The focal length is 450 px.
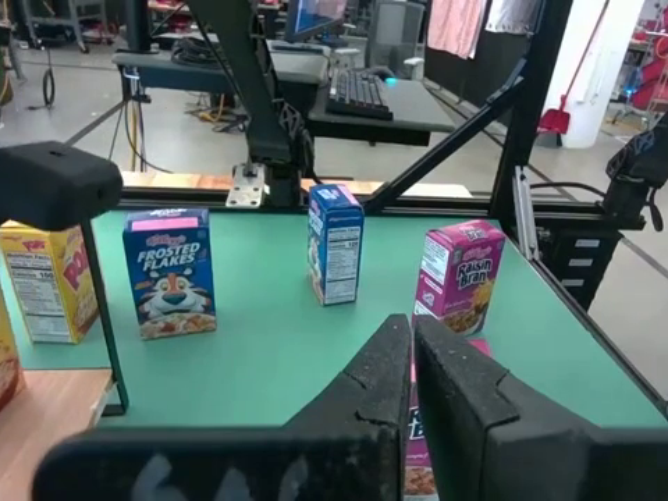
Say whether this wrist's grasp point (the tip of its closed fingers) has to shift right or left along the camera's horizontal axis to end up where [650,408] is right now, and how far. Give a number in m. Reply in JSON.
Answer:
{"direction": "right", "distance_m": 0.285}

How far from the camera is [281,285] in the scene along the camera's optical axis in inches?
21.66

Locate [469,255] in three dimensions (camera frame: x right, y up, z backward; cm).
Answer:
(13.2, -0.5, -43.0)

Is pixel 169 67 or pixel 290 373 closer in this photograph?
pixel 290 373

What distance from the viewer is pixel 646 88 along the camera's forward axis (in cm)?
474.0

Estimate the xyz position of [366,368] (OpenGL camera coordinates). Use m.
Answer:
(0.006, -0.020, -0.075)

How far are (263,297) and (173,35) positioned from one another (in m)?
0.874

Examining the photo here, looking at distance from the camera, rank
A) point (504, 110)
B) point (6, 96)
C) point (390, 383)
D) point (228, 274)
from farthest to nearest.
1. point (6, 96)
2. point (504, 110)
3. point (228, 274)
4. point (390, 383)

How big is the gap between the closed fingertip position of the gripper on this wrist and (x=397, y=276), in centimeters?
47.9

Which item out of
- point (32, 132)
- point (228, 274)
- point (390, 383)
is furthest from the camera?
point (32, 132)

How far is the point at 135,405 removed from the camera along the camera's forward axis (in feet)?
1.272

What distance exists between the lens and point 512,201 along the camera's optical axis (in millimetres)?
707

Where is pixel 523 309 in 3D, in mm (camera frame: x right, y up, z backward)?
(234, -73, -536)

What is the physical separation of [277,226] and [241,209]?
70 mm

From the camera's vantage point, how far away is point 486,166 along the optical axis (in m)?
3.387

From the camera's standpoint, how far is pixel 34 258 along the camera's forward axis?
399mm

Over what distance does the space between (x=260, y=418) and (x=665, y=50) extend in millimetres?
5878

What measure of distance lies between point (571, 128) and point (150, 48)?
157.76 inches

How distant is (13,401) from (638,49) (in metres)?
6.068

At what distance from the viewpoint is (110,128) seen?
362.9cm

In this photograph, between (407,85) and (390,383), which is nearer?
(390,383)

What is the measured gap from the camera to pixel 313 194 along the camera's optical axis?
1.644 feet

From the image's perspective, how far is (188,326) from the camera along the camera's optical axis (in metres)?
0.462

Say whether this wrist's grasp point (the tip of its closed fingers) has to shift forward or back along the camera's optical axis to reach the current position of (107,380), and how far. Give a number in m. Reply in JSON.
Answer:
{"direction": "forward", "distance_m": 0.244}

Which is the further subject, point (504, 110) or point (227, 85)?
point (227, 85)

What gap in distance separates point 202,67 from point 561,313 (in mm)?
886

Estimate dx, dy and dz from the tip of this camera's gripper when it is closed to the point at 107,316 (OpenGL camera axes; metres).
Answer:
(-0.182, -0.028, -0.231)
